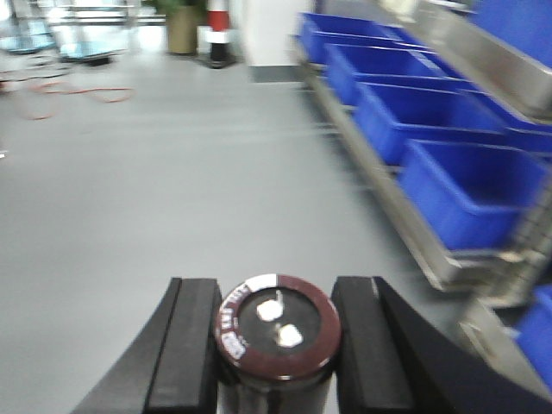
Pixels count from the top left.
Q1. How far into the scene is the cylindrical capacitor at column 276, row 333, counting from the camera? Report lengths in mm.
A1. 108

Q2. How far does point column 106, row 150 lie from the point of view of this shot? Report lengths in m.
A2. 2.047

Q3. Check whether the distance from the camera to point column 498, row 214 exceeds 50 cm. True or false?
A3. True.

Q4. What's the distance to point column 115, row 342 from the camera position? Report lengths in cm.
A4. 130.0

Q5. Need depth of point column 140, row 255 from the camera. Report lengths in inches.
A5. 61.5

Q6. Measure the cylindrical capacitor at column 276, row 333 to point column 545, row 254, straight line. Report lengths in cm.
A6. 118.1

